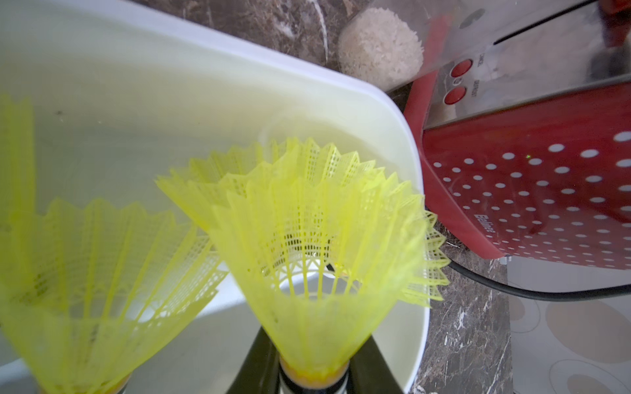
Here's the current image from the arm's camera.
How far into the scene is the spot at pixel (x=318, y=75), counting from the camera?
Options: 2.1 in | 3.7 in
3.7 in
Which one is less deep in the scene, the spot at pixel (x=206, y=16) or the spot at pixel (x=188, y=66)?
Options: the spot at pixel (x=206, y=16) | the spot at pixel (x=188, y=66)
the spot at pixel (x=188, y=66)
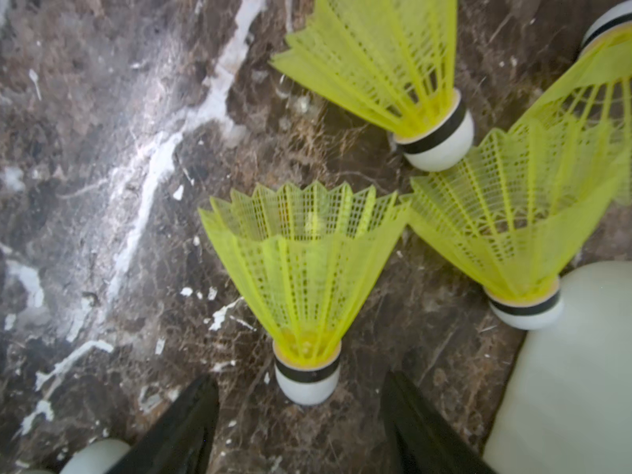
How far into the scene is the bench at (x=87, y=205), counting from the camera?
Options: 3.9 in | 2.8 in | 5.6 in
3.9 in
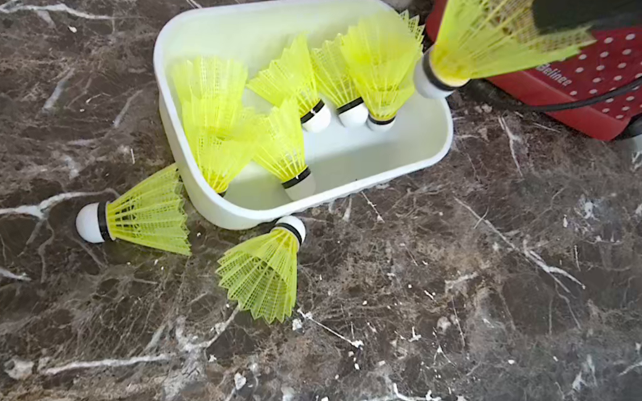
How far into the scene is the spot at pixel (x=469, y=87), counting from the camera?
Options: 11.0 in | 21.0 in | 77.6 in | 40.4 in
21.0 in
